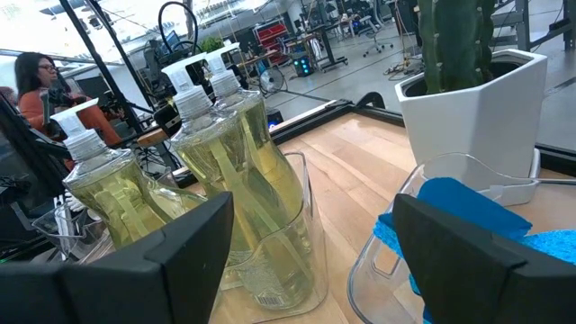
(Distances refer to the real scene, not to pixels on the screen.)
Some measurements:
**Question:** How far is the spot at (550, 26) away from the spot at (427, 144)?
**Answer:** A straight line from the spot at (550, 26) to the spot at (427, 144) would be 3309 mm long.

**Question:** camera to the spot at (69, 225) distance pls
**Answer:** The photo places the spot at (69, 225) at a depth of 640 mm.

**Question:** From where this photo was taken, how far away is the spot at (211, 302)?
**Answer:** The depth of the spot at (211, 302) is 86 mm.

